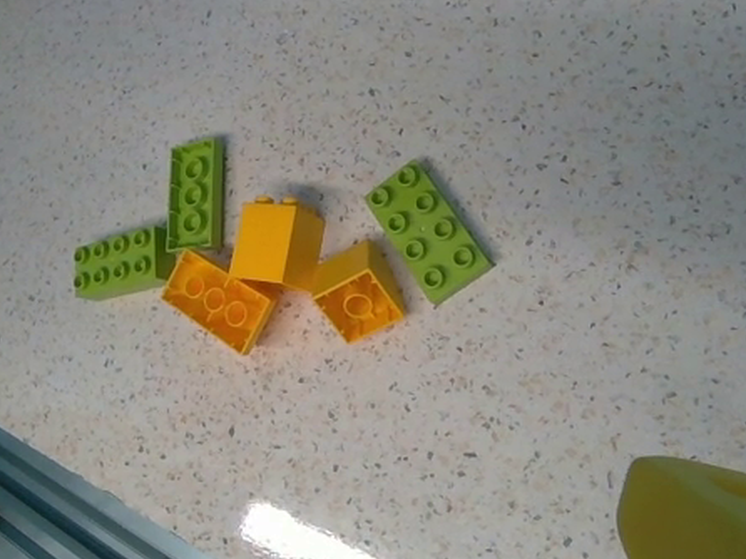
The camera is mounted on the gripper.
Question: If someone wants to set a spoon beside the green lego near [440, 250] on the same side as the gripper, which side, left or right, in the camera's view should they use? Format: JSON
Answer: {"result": "left"}

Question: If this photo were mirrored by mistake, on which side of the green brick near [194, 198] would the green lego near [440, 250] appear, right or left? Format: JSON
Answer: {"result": "left"}

